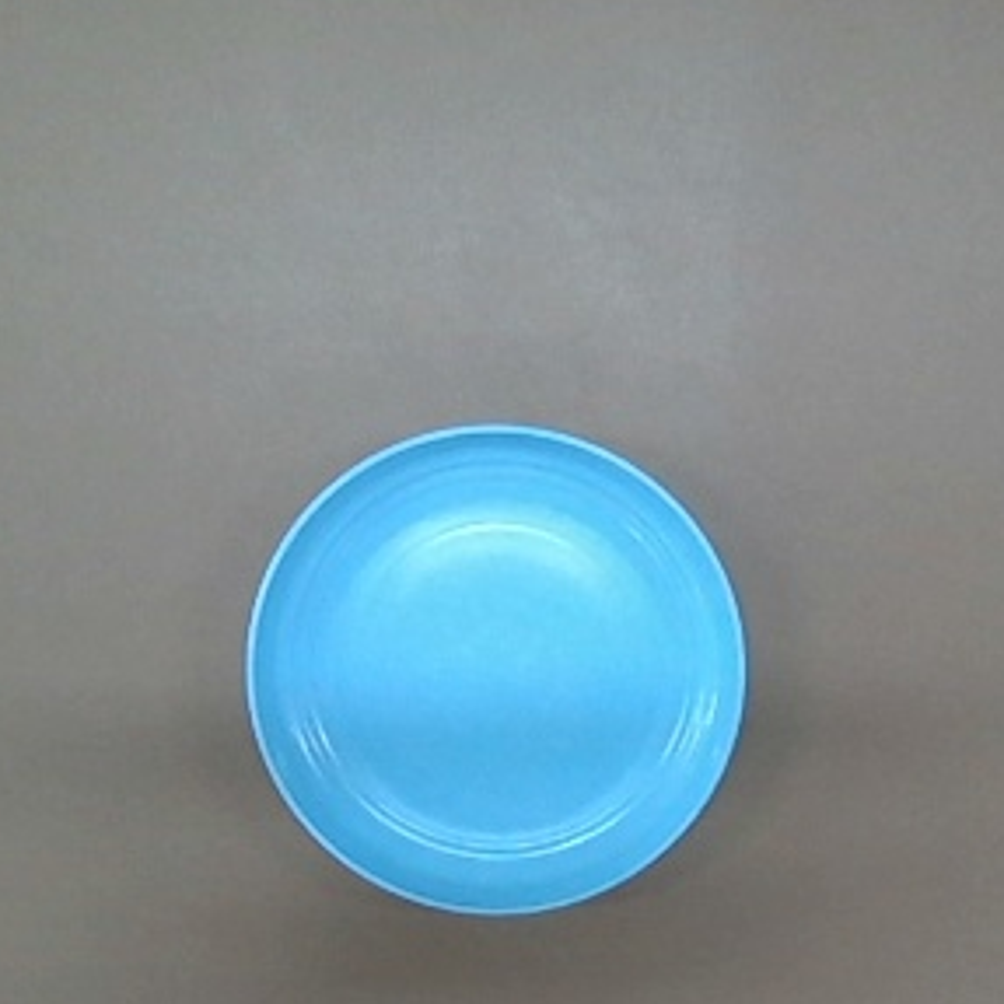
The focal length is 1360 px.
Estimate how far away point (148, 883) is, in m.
0.575
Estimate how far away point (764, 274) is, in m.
0.541
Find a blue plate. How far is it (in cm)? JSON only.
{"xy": [491, 638], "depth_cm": 55.8}
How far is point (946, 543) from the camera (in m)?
0.564
